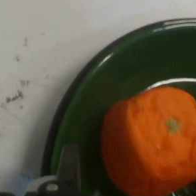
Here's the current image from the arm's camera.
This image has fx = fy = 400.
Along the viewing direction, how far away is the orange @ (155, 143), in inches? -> The depth is 8.8 inches.
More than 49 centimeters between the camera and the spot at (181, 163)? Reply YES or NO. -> NO.
